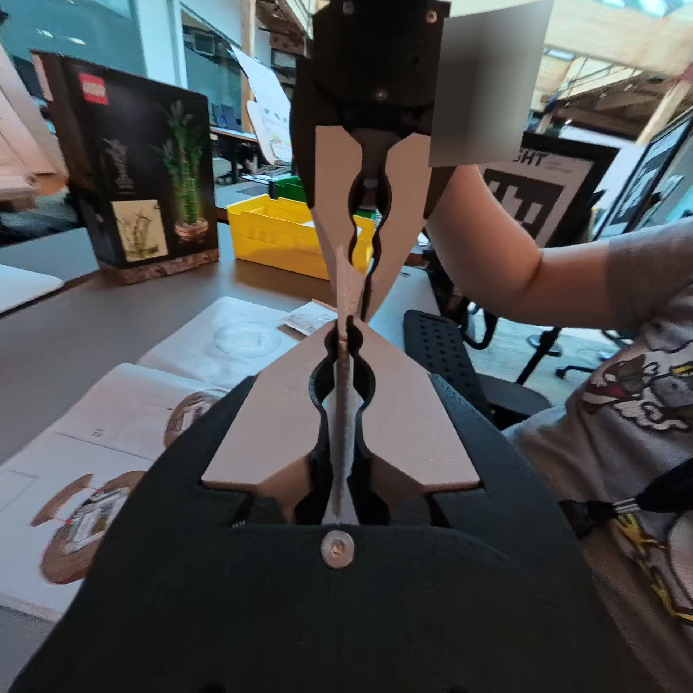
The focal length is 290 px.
How far is point column 514, row 174 from me, looking through this camera? Answer in a sentence. Answer: Its depth is about 58.1 centimetres.
Tell me how far into the scene point column 627, row 301 sits, measured from the camera. Tell me briefly. Answer: 31.1 centimetres.
Tell me how far into the scene point column 63, row 266 sits, measured from the camera. Answer in a sentence. Answer: It's 46.3 centimetres away.
